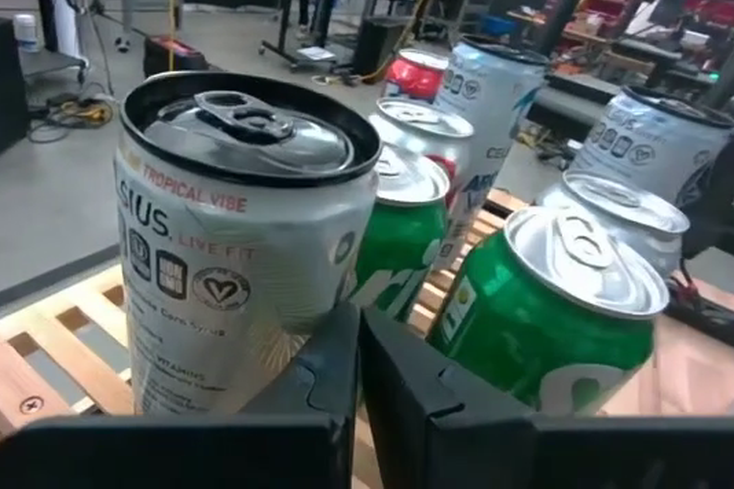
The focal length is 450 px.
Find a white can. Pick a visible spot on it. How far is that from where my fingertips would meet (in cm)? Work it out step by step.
Where the fingertips would meet: pixel (358, 323), depth ≈ 11.0 cm
White can: pixel (234, 256), depth ≈ 9.8 cm
Forward = object depth - fingertip depth = 9.8 - 11.0 = -1.2 cm
Right of the fingertips ≈ -2.8 cm
Down from the fingertips ≈ -1.7 cm
Distance = √(forward² + right² + down²) = √((-1.2)² + (-2.8)² + (-1.7)²) = 3.5 cm
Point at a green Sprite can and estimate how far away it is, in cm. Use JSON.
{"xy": [545, 313], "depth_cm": 13.1}
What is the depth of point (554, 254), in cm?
14.0
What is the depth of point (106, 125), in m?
2.534
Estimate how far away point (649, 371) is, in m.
0.552
